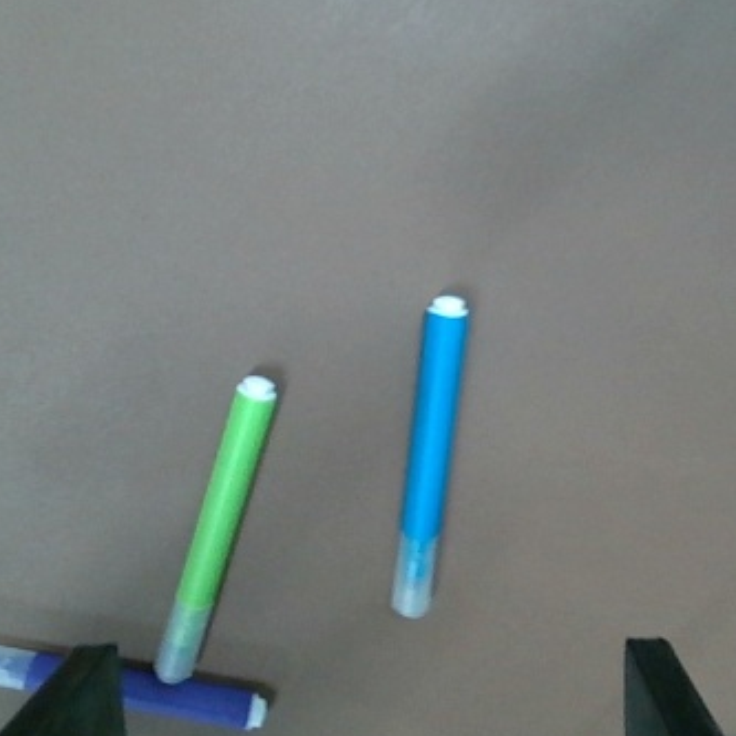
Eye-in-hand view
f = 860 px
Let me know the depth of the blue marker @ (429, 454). About 337 millimetres
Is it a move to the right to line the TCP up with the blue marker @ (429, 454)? Yes
